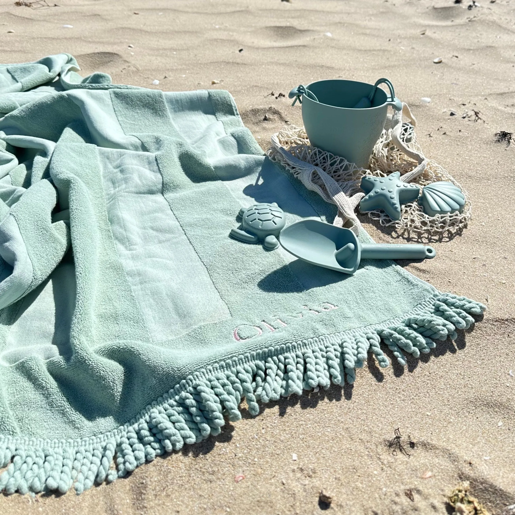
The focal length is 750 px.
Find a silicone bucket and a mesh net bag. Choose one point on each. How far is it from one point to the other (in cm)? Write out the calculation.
Silicone bucket: pixel (344, 117), depth ≈ 114.4 cm
Mesh net bag: pixel (378, 168), depth ≈ 125.0 cm
Offset across the image ≈ 9.5 cm
Depth offset = 125.0 - 114.4 = 10.6 cm
Straight-line distance = sqrt(offset across the image^2 + depth offset^2) = sqrt(9.5^2 + 10.6^2) = 14.2 cm
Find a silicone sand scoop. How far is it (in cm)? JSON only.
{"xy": [342, 246], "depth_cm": 105.6}
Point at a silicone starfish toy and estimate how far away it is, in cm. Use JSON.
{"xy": [387, 194], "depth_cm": 113.8}
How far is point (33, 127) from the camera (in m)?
1.263
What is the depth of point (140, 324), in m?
0.963
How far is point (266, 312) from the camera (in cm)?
97.8
